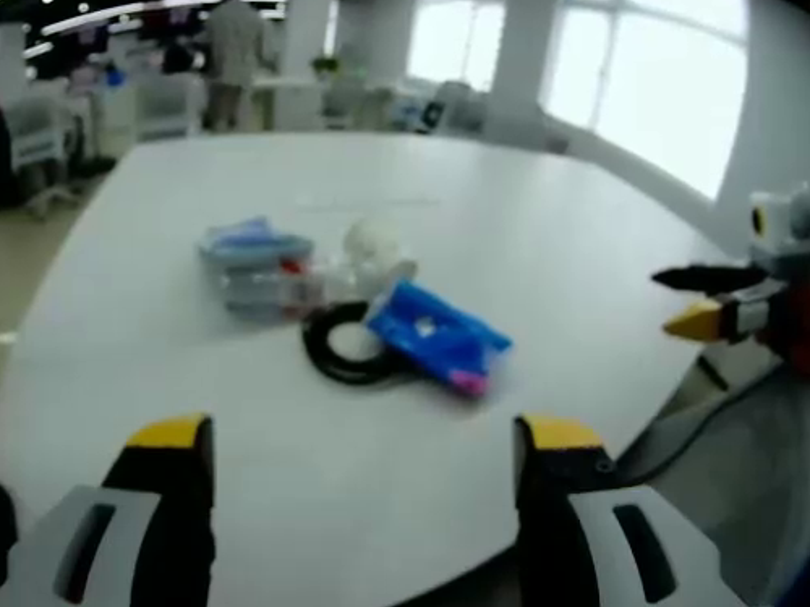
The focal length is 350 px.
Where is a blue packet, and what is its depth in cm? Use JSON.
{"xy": [441, 339], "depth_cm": 31.6}
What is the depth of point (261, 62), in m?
2.19
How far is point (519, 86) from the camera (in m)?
2.51
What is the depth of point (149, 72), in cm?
184.5
